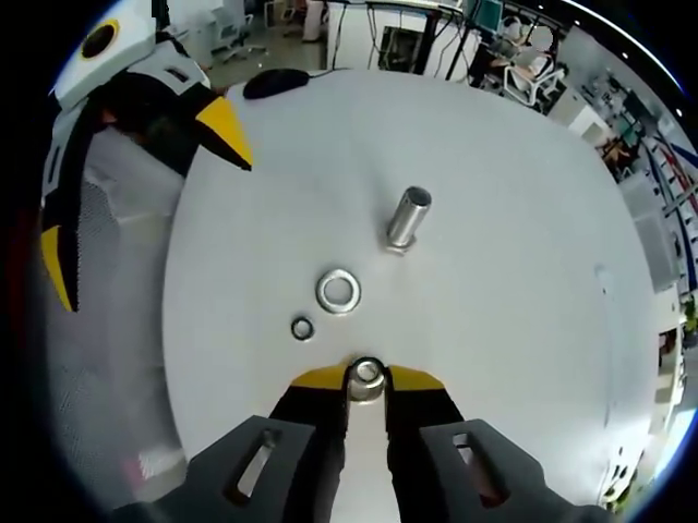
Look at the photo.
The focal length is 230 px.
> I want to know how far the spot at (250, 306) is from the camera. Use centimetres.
Seen from the camera, the spot at (250, 306) lies at a depth of 16.8 centimetres.
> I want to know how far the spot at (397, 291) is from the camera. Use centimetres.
Seen from the camera, the spot at (397, 291) lies at a depth of 18.2 centimetres.
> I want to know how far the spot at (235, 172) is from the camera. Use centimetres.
Seen from the camera, the spot at (235, 172) lies at a depth of 21.1 centimetres.
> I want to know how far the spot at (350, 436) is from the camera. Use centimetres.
Seen from the camera, the spot at (350, 436) lies at a depth of 14.0 centimetres.
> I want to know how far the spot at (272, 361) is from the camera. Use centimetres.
Seen from the camera, the spot at (272, 361) lies at a depth of 15.5 centimetres.
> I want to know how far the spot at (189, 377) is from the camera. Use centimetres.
Seen from the camera, the spot at (189, 377) lies at a depth of 14.1 centimetres.
